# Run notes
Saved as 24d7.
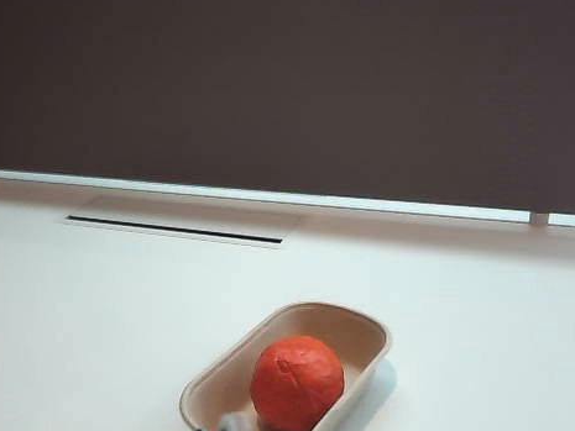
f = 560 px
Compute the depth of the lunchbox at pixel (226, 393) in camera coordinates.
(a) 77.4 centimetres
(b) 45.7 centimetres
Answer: (b)
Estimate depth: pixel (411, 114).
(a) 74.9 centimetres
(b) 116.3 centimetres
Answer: (a)
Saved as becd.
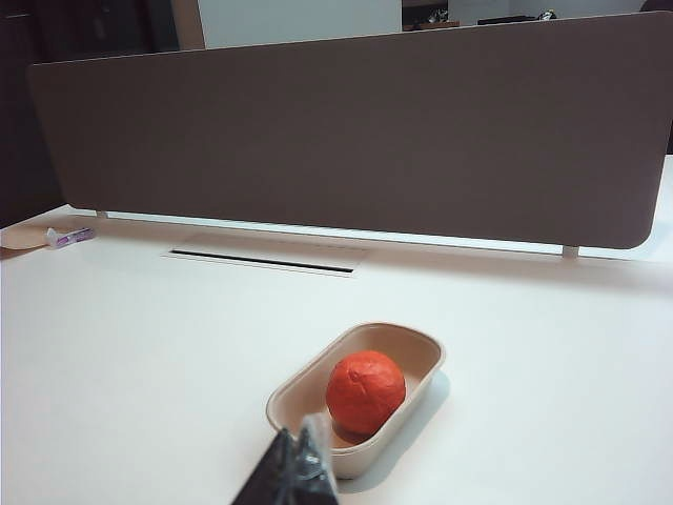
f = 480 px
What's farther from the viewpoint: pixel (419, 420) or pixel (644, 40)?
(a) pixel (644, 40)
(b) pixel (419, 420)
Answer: (a)
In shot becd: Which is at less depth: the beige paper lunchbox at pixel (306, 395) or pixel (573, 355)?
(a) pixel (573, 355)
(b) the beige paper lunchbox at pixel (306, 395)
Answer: (b)
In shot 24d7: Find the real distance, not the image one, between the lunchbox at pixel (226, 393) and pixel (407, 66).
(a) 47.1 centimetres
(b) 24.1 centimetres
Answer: (a)
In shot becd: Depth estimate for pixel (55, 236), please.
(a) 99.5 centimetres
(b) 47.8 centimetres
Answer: (a)
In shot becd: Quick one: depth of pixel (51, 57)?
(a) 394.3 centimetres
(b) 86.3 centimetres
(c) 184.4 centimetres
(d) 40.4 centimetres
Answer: (c)
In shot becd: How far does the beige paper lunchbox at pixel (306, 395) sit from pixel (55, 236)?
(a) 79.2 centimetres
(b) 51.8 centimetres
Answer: (a)
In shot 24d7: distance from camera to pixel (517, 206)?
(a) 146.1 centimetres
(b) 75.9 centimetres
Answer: (b)
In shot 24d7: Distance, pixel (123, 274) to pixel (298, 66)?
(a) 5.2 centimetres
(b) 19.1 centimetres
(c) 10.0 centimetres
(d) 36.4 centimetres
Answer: (d)
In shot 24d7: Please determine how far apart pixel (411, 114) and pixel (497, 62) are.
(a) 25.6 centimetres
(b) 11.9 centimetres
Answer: (b)
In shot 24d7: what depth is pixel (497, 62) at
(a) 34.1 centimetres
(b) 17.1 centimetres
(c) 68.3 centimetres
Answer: (c)
